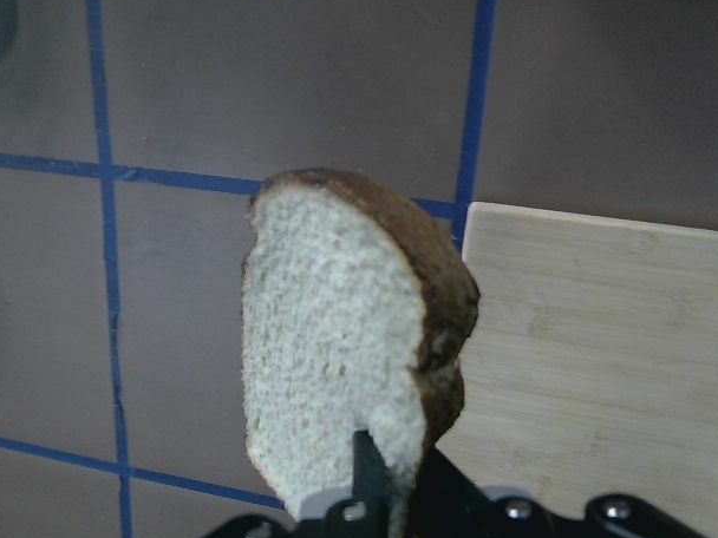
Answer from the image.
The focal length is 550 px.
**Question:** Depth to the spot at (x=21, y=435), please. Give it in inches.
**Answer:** Its depth is about 17.7in.

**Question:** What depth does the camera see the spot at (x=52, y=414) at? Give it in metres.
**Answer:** Approximately 0.437m.

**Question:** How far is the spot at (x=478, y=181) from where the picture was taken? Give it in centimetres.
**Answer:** 32.1cm.

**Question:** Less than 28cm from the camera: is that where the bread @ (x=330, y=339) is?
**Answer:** yes

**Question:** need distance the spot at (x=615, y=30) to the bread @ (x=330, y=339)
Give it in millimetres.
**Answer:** Looks like 245mm.

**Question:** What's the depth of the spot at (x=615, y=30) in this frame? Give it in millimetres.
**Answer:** The depth is 286mm.

